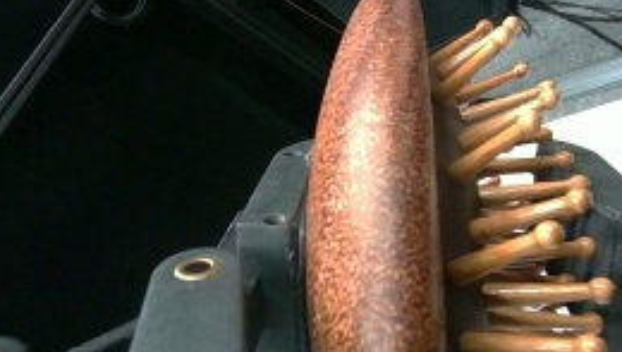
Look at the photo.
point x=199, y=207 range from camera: 141.7cm
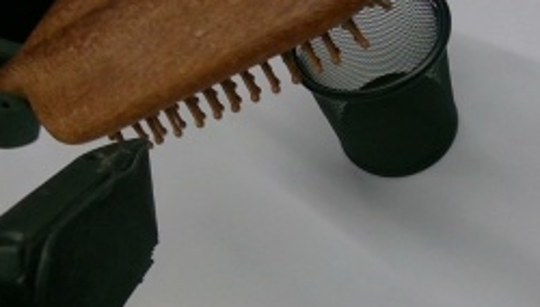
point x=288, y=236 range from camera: 31.4cm
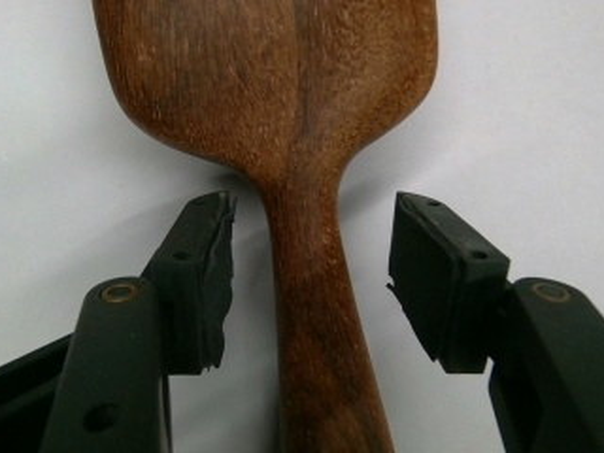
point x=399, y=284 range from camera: 9.7cm
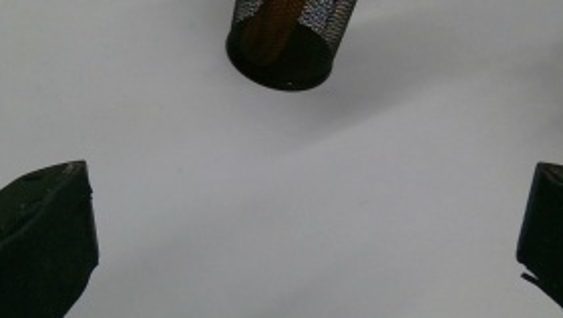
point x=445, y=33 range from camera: 41.7cm
